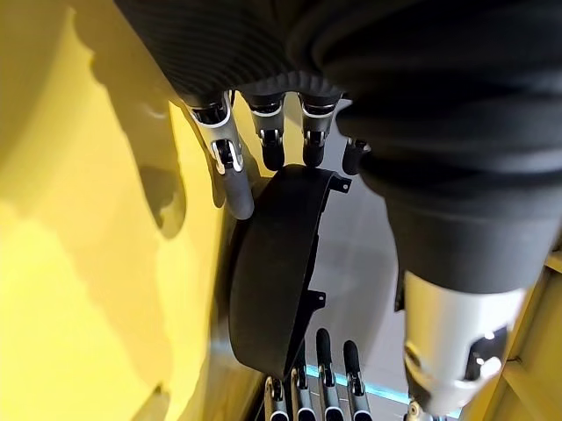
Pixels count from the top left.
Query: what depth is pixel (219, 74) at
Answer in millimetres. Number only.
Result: 77
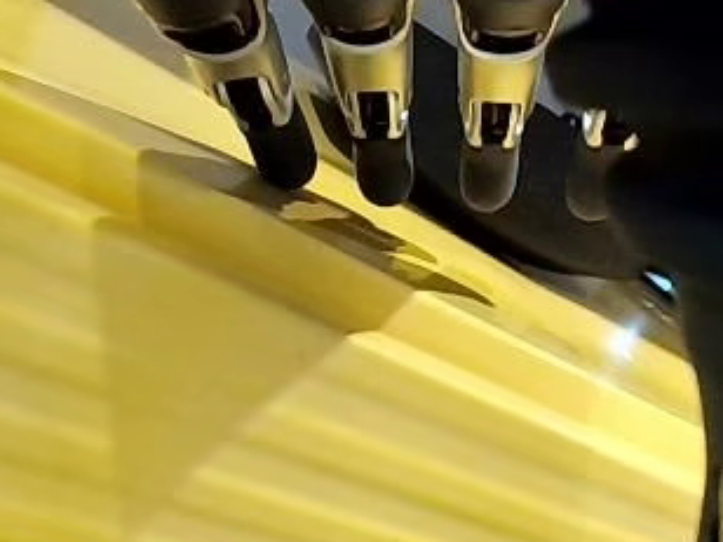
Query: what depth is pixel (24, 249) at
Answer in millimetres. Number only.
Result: 105
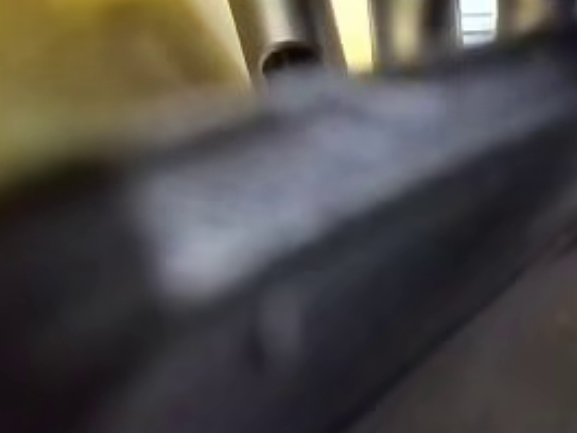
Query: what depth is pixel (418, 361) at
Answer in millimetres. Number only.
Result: 71
